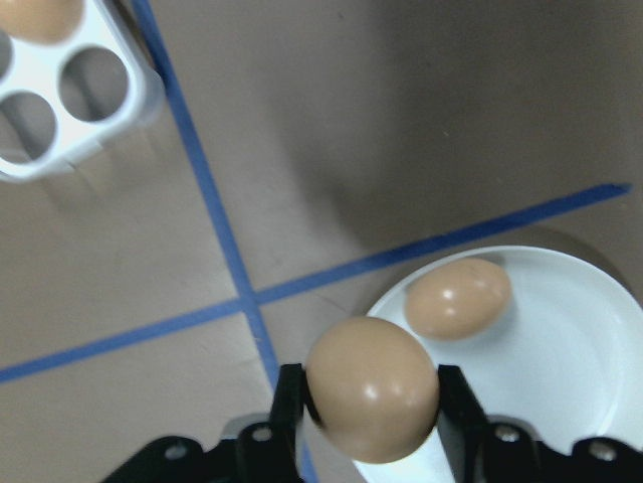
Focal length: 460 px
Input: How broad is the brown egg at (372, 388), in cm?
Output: 4.0 cm
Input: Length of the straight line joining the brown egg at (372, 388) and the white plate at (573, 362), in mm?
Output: 200 mm
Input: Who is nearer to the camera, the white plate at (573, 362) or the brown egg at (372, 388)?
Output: the brown egg
